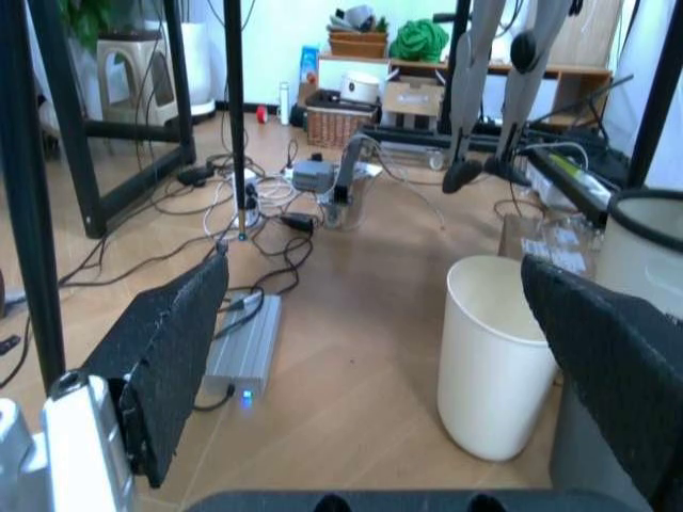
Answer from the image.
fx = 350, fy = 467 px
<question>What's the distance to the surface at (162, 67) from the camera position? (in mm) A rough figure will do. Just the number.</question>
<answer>2146</answer>
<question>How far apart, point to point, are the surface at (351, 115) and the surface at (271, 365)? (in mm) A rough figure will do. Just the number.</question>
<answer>1502</answer>
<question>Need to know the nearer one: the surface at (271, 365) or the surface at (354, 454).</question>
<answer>surface at (354, 454)</answer>
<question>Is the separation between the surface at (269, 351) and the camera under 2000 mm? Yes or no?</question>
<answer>yes</answer>
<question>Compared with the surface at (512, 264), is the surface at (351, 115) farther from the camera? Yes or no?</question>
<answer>yes</answer>
